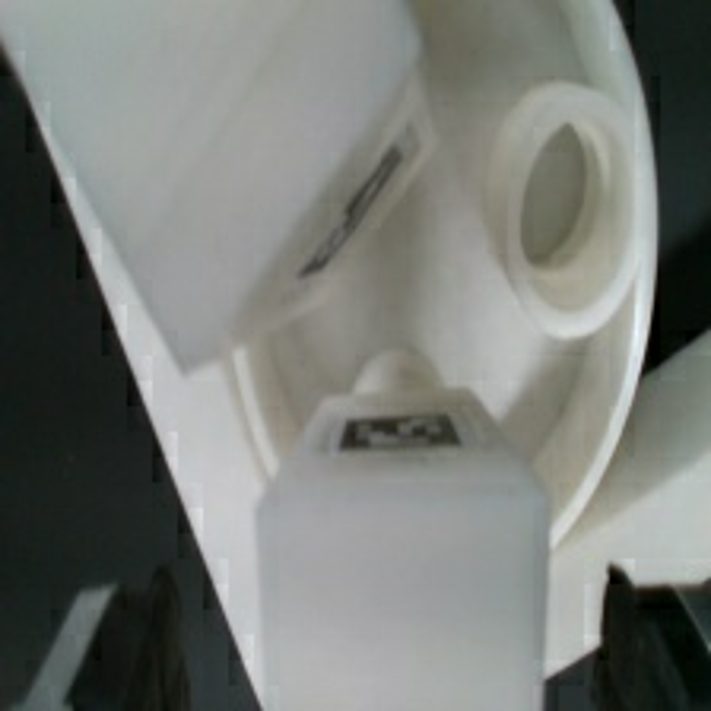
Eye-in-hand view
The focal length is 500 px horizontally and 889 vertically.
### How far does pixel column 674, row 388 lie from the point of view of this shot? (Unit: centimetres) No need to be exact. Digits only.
14

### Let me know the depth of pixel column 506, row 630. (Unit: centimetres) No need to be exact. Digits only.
6

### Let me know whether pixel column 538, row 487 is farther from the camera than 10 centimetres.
No.

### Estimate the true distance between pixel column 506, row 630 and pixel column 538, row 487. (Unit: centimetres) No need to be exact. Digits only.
1

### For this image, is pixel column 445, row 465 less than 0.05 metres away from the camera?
No.

